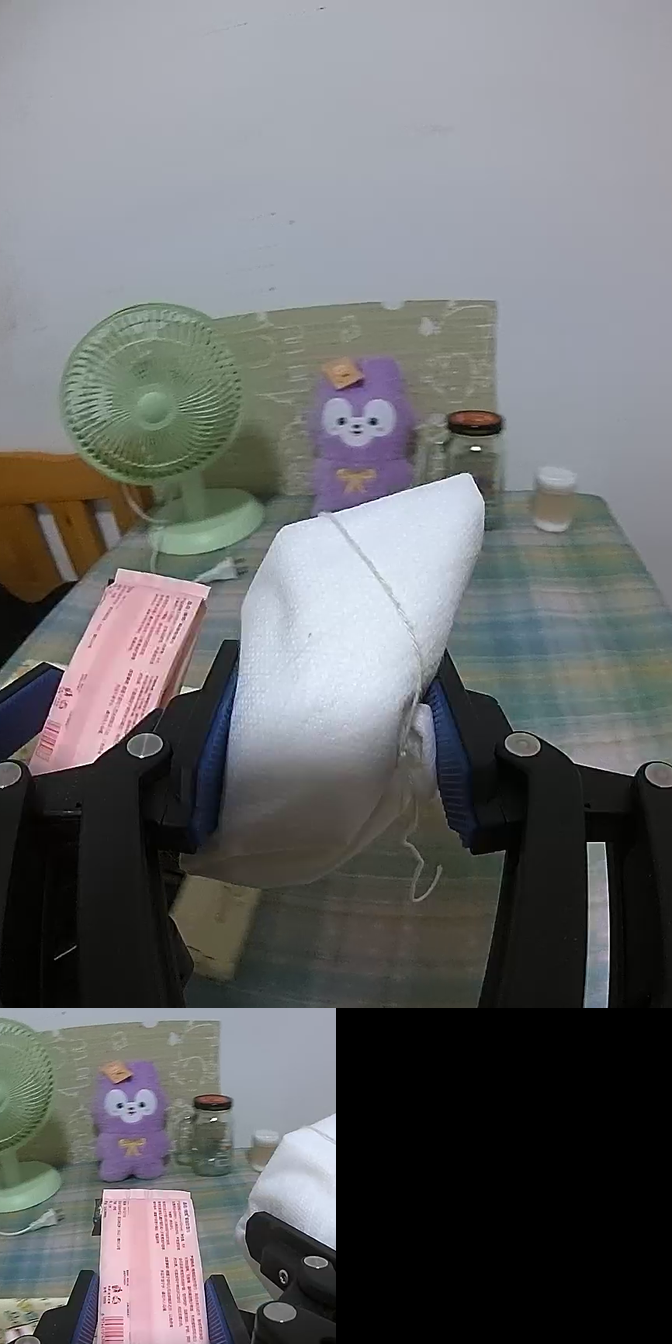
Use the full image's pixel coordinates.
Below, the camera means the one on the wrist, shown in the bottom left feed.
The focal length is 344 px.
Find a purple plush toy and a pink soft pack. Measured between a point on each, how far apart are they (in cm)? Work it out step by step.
Purple plush toy: at (130, 1126), depth ≈ 59.2 cm
Pink soft pack: at (152, 1282), depth ≈ 12.0 cm
Gap in the image plane ≈ 15.1 cm
Depth gap = 59.2 - 12.0 = 47.2 cm
Distance = sqrt(gap in the image plane^2 + depth gap^2) = sqrt(15.1^2 + 47.2^2) = 49.6 cm
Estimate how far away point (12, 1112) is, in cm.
46.4
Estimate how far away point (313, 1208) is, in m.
0.109
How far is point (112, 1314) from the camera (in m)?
0.112
